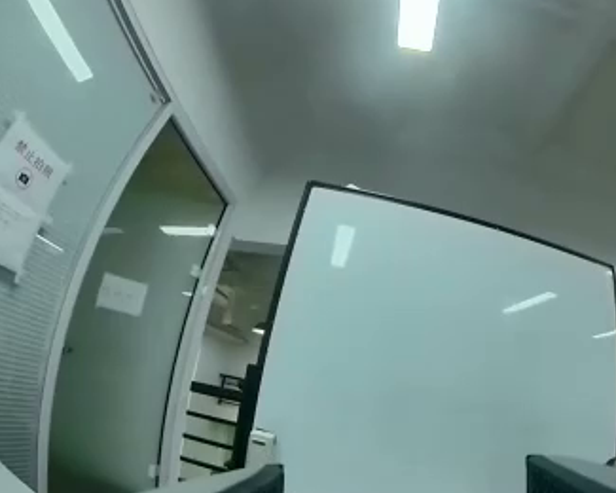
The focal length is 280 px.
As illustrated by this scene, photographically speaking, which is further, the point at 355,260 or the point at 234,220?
the point at 234,220

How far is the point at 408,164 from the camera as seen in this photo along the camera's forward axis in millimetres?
2536

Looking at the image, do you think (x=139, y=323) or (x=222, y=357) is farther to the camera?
(x=222, y=357)

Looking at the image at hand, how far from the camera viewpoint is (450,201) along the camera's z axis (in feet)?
7.526

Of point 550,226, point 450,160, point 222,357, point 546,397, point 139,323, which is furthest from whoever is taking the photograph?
point 222,357

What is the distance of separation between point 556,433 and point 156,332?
6.773 feet

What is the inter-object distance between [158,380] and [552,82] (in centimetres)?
354.4

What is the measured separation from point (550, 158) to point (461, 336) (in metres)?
2.604

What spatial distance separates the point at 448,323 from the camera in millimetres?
682

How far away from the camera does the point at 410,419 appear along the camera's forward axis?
578mm

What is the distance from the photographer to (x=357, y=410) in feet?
1.996

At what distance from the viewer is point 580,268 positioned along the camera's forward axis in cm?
71.7

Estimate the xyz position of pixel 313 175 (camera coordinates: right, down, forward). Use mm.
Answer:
(38, -619, 2615)

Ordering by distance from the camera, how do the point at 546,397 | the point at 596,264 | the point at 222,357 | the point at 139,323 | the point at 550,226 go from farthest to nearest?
the point at 222,357 > the point at 550,226 > the point at 139,323 > the point at 596,264 > the point at 546,397

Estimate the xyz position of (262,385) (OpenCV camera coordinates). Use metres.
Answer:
(-0.126, 0.332, 0.666)

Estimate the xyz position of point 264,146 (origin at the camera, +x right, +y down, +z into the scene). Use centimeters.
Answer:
(-41.2, -90.7, 276.8)

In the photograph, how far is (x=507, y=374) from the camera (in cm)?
59.4

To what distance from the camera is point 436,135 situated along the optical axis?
8.078 feet

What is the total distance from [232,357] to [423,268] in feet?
15.046

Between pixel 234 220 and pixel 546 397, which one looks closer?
pixel 546 397

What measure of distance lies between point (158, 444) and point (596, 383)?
7.766 feet

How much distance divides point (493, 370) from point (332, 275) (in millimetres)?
520

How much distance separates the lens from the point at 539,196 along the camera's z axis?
7.115 feet
